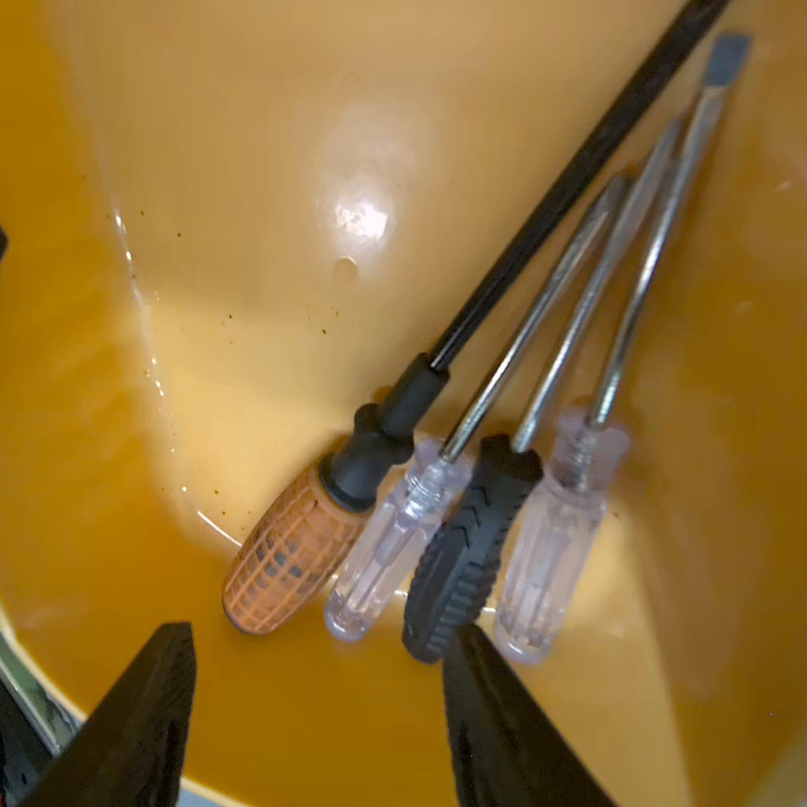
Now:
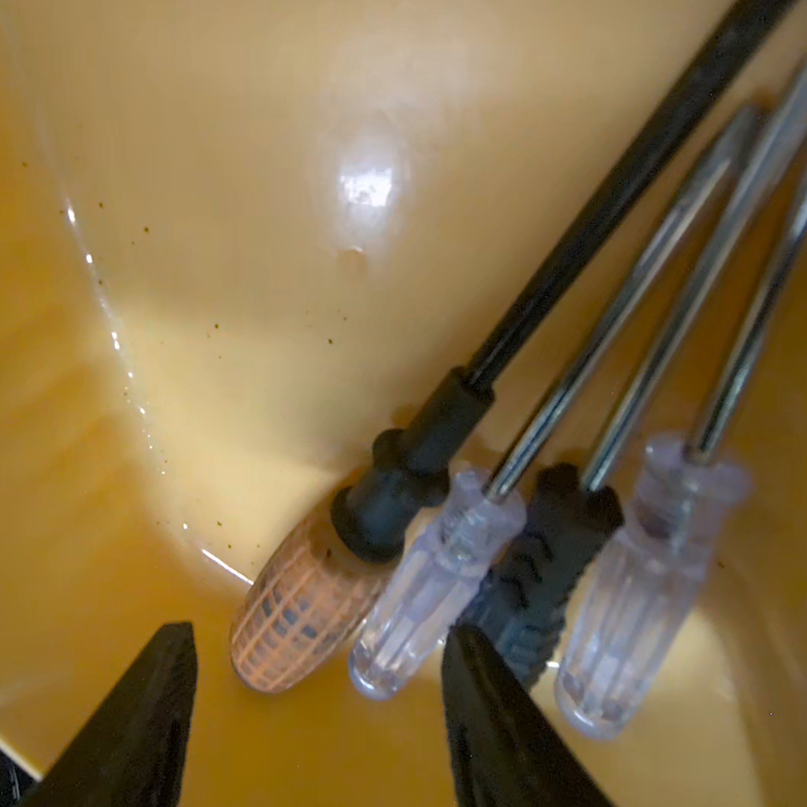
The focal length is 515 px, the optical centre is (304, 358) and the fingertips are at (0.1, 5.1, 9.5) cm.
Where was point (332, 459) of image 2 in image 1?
[319, 430]
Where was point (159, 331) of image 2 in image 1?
[180, 318]
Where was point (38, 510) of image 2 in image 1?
[62, 466]
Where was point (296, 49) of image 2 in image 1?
[309, 108]
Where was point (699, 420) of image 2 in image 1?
[595, 395]
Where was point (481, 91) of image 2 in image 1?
[444, 149]
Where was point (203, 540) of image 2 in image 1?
[200, 505]
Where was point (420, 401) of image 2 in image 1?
[393, 380]
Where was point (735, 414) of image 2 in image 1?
[618, 390]
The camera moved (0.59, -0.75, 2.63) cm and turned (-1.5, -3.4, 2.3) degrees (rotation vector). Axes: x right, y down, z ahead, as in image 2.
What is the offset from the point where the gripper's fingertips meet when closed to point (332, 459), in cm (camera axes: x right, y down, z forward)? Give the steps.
Match in image 1: (319, 430)
Lens distortion: small
With the camera's turn undone = (319, 430) rotated by (1.5, 3.4, -2.3) degrees = (352, 415)
Disparity in y = 415 - 459 = -44 px
Pixels from centre = 415 - 358 = 57 px
Depth = (focal length × move down - pixels from centre × move ahead) / disparity = (515 × (-0.75) - 57 × 2.63) / (-44) = (-386.25 - 149.91) / (-44) = -536.16 / (-44) = 12.2 cm
Right of the camera ≈ 0.7 cm
Down from the camera ≈ 2.2 cm
From the fingertips = (right, down, depth) - fingertips = (0.7, 2.2, 12.2) - (0.1, 5.1, 9.5) = (0.6, -2.9, 2.7) cm
Between the fingers? no
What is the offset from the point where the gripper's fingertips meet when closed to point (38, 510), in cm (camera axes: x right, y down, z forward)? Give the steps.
Match in image 1: (62, 466)
Lens distortion: small
With the camera's turn undone = (62, 466) rotated by (1.5, 3.4, -2.3) degrees = (104, 458)
Disparity in x = 104 - 38 = 66 px
Pixels from centre = 104 - 304 = -200 px
Depth = (focal length × move right - pixels from centre × move ahead) / disparity = (515 × 0.59 - (-200) × 2.63) / 66 = (303.85 - (-526)) / 66 = 829.85 / 66 = 12.6 cm
Right of the camera ≈ -6.5 cm
Down from the camera ≈ 3.5 cm
From the fingertips = (right, down, depth) - fingertips = (-6.5, 3.5, 12.6) - (0.1, 5.1, 9.5) = (-6.6, -1.6, 3.1) cm
Between the fingers? no
